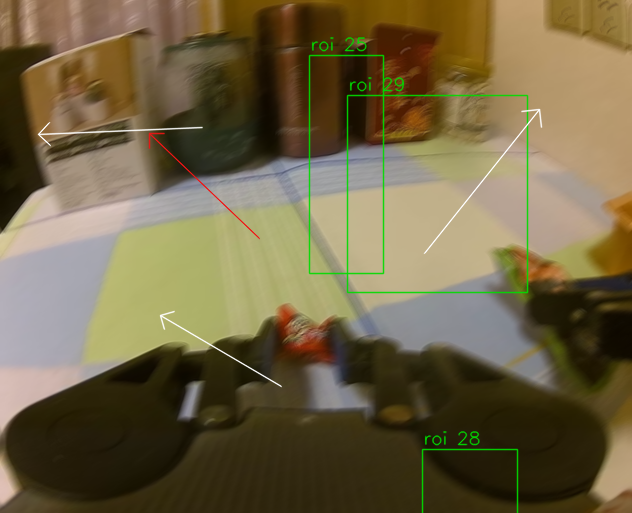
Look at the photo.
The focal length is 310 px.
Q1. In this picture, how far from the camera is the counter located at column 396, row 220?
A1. Approximately 26.4 centimetres.

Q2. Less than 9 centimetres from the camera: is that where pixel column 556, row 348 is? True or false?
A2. False.

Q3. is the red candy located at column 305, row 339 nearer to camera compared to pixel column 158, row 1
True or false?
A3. True.

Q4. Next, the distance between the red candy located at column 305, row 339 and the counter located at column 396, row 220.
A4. Approximately 15.9 centimetres.

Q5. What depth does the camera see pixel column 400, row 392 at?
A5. Approximately 7.1 centimetres.

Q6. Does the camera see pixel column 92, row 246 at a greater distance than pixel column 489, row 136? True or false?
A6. False.

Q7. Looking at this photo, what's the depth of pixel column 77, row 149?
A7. Approximately 24.0 centimetres.

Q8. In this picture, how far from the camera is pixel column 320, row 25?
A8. Approximately 28.1 centimetres.

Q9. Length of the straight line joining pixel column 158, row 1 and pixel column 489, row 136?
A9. Approximately 116.6 centimetres.

